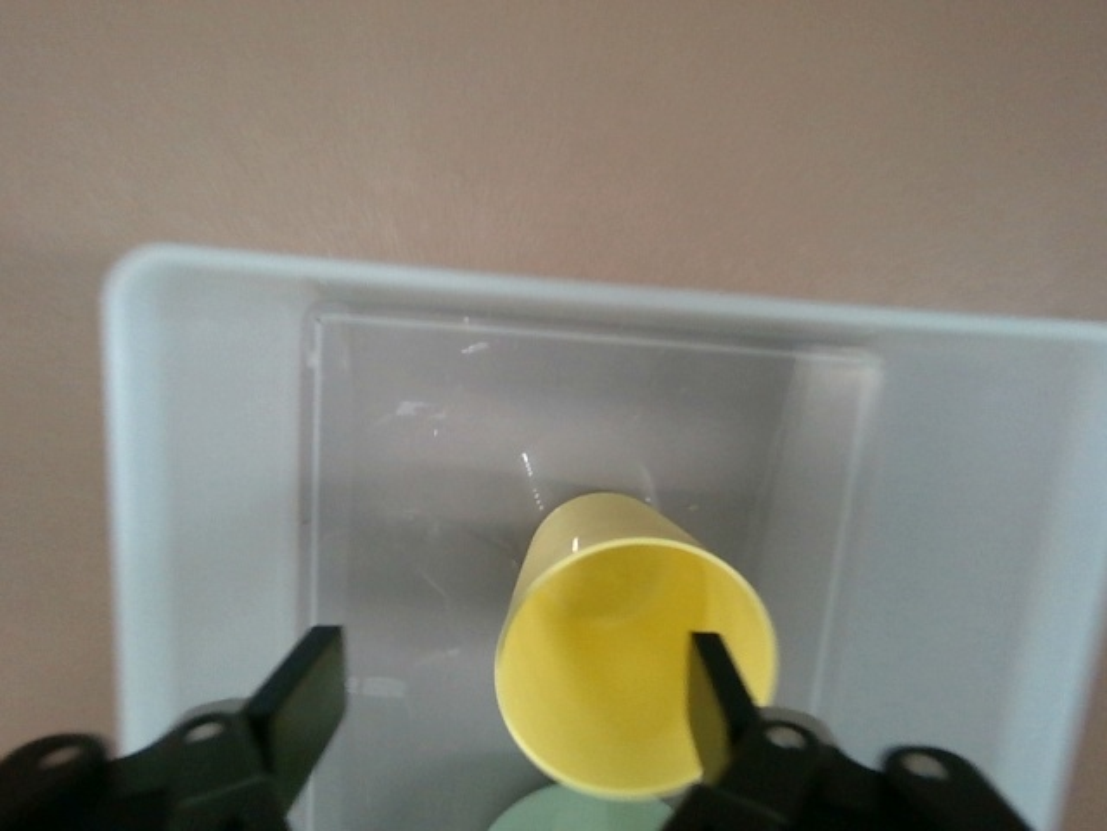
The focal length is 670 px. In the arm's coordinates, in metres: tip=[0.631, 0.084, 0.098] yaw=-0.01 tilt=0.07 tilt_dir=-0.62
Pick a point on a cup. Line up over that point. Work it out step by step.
Cup: pixel (616, 587)
Going straight down, the gripper lands at: (517, 640)
Gap right in the image ≈ 0.038 m
Gap up in the image ≈ -0.017 m (measured parallel to the ground, though from here the point appears above the landing spot)
Image right, in the arm's axes = (cos(yaw), sin(yaw)) = (cos(-0.01), sin(-0.01)) = (1.000, -0.010)
Image up, in the arm's axes = (-sin(yaw), cos(yaw)) = (0.010, 1.000)
Move = gap right × image right + gap up × image up = 0.038 × (1.000, -0.010) + (-0.017) × (0.010, 1.000) = (0.038, -0.017) m
Goal = tip + move = (0.631, 0.084) + (0.038, -0.017) = (0.669, 0.067) m
Length of the move = √(0.038² + (-0.017)²) = 0.042 m
Lined up already (within 0.02 m)? 0.042 ≥ 0.02, so no
